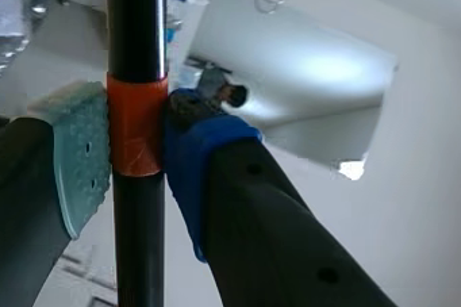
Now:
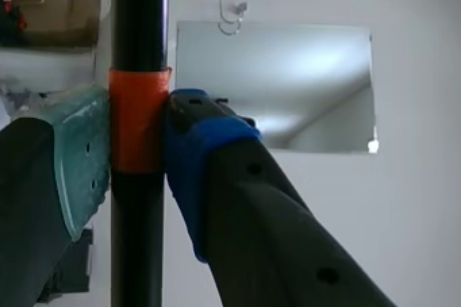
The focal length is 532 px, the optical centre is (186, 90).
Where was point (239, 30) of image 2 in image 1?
[274, 11]
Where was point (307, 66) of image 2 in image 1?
[319, 70]
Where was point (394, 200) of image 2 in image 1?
[354, 228]
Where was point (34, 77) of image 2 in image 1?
out of view
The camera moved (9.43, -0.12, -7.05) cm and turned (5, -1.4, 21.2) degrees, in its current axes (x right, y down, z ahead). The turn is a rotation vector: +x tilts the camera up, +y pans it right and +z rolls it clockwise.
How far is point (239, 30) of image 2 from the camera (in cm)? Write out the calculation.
Match in image 1: (274, 11)
Lens distortion: small
Corrected for the turn = (274, 11) rotated by (-5, 1.4, -21.2) degrees = (260, 28)
Shift in x = 260 - 239 = 21 px
Pixels from centre = 260 - 186 = 74 px
Depth = (focal length * move right - pixels from centre * move ahead) / shift = (532 * 9.43 - 74 * (-7.05)) / 21 = (5016.76 - (-521.7)) / 21 = 5538.46 / 21 = 263.7 cm
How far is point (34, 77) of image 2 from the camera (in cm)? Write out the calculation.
Match in image 1: out of view, so can't triangulate
Depth by eye ~ 222.9 cm
